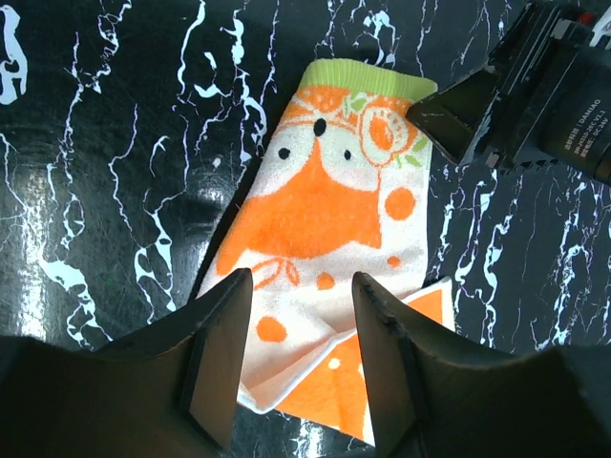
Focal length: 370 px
Hey, is the towel at pixel (x=334, y=207) within 0.1 metres of your fingertips right now? (Y/N)
Answer: N
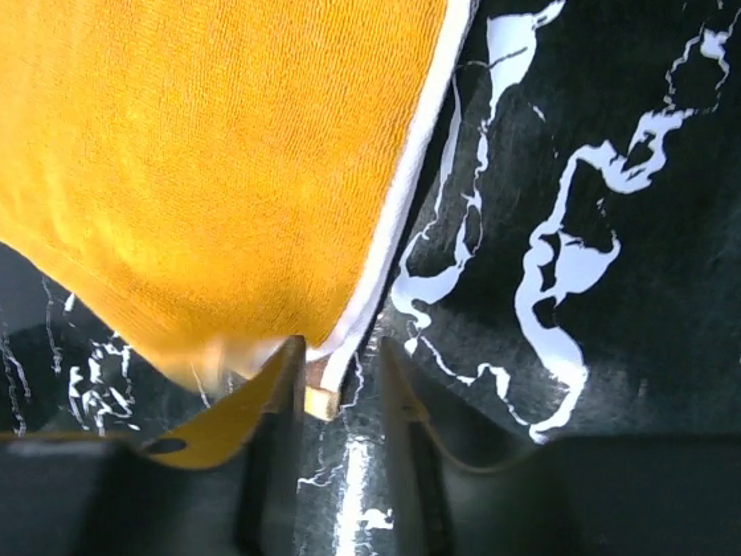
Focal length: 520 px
Hey, is the towel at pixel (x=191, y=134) within 0.16 metres of your fingertips right now? (Y/N)
Answer: Y
